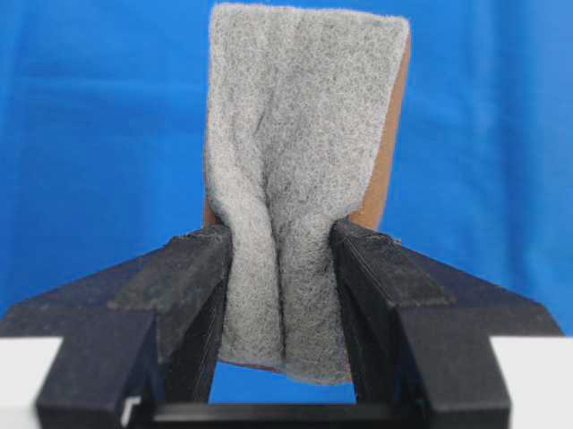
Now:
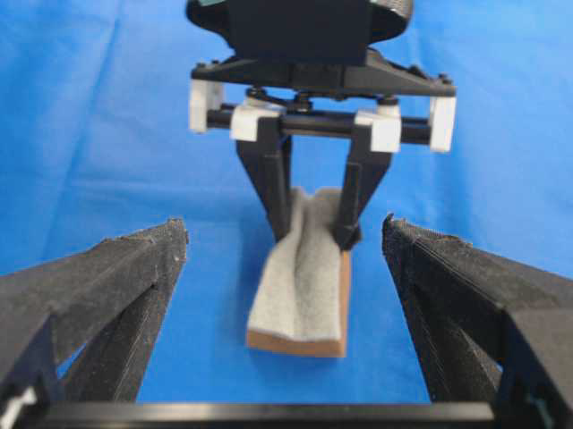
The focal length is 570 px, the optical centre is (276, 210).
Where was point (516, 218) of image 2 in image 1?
out of view
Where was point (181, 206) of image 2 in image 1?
[161, 113]
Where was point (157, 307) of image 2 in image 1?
on the gripper
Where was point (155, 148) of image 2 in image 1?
[122, 27]
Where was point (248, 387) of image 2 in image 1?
hidden
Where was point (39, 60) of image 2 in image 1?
out of view
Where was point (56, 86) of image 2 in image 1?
out of view
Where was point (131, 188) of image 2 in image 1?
[95, 86]
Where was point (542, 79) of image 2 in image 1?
out of view
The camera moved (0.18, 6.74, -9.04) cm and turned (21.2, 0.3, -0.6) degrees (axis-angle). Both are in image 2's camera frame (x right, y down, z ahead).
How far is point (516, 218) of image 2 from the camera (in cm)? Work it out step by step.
In image 1: out of view, so can't triangulate
Depth by eye ≈ 40.2 cm
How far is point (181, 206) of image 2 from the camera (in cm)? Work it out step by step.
In image 1: (161, 113)
Lens distortion: small
Without the rotation = (161, 113) rotated by (-21.2, -0.3, 0.6) degrees = (157, 325)
Shift in y = 325 - 206 = 119 px
Pixels from centre = 325 - 210 = 115 px
Depth = (focal length · move down - pixels from centre · move ahead) / shift = (570 · 6.74 - 115 · (-9.04)) / 119 = (3841.8 - (-1039.6)) / 119 = 4881.4 / 119 = 41.0 cm
